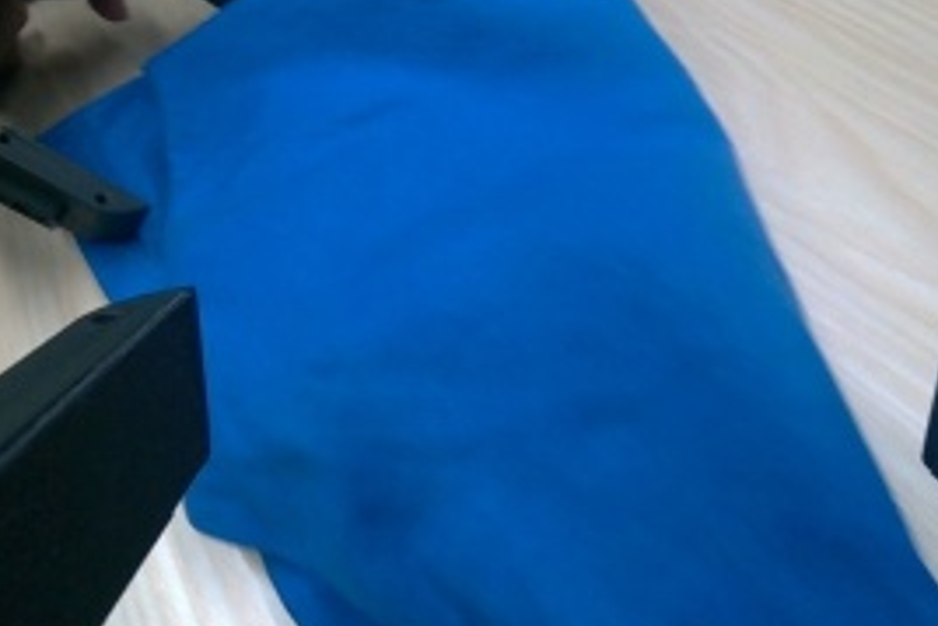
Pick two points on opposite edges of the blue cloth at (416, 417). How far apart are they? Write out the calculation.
True size ≈ 14.2 cm
Opposite edges: (194, 523), (769, 250)
Size in the image = √((769 - 194)² + (523 - 250)²) = 637 px
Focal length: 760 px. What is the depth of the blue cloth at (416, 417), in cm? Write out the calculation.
Depth = focal length × true size / size in the image = 760 × 14.2 / 637 = 16.9 cm
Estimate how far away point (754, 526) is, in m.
0.143
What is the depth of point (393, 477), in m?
0.158
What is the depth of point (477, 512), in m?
0.151
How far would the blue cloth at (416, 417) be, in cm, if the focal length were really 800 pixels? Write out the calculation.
Depth = focal length × true size / size in the image = 800 × 14.2 / 637 = 17.8 cm
